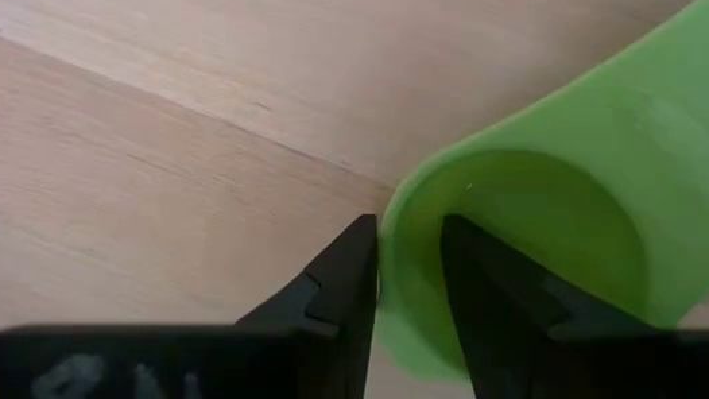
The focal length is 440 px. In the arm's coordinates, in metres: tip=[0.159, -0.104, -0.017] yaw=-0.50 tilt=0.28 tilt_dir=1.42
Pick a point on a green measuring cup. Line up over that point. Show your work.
Green measuring cup: at (551, 210)
Going straight down, the gripper lands at: (416, 230)
Error right in the picture: about 0.030 m
Error up in the picture: about 0.007 m
Picture right, in the arm's axes = (cos(yaw), sin(yaw)) = (cos(-0.50), sin(-0.50)) = (0.878, -0.479)
Picture up, in the arm's axes = (-sin(yaw), cos(yaw)) = (0.479, 0.878)
Move = error right * picture right + error up * picture up = 0.030 * (0.878, -0.479) + 0.007 * (0.479, 0.878) = (0.030, -0.008) m
Target = tip + move = (0.159, -0.104) + (0.030, -0.008) = (0.189, -0.112) m
Length of the move = sqrt(0.030^2 + (-0.008)^2) = 0.031 m
Lined up already (within 0.02 m)? 0.031 >= 0.02, so no
